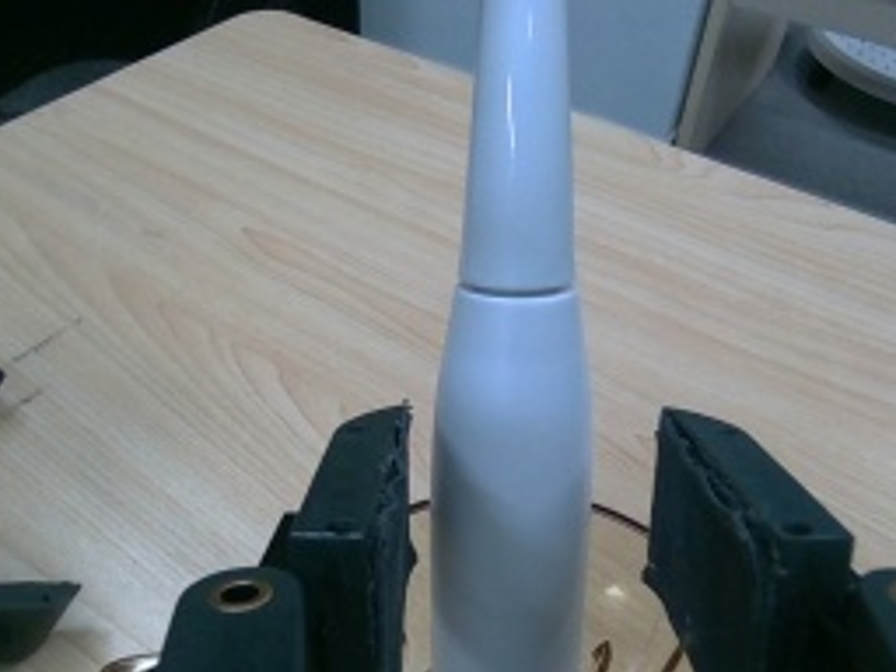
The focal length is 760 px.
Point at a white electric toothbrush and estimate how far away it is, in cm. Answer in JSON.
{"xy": [512, 432], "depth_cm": 8.7}
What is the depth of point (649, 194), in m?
0.367
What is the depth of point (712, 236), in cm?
34.7
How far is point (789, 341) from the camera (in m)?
0.305
